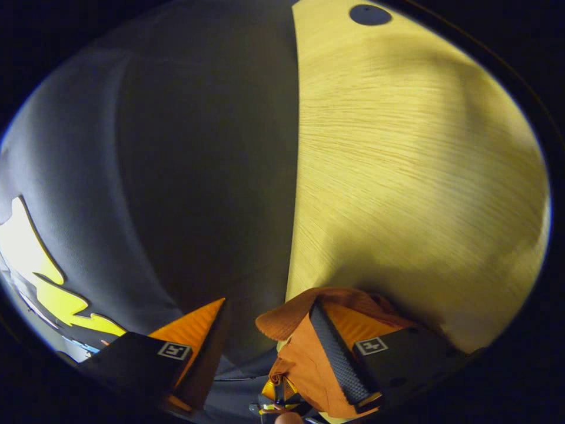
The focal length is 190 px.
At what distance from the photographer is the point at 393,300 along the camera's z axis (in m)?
0.11

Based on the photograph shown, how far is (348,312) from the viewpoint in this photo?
0.10 m

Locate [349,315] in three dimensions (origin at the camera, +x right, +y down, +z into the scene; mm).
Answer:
(43, 71, 95)

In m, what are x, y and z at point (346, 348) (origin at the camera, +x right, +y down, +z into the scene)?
(0.030, 0.068, 0.060)

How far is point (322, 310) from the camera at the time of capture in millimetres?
107

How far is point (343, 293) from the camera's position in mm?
122

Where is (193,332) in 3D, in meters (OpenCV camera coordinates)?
(-0.048, 0.075, 0.076)

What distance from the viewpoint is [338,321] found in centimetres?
9.0

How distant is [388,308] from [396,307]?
0.01 meters

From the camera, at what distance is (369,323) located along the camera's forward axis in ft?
0.27

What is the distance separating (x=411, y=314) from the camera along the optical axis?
92 mm

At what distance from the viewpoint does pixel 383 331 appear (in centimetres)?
7.0

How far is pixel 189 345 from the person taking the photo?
0.06 m
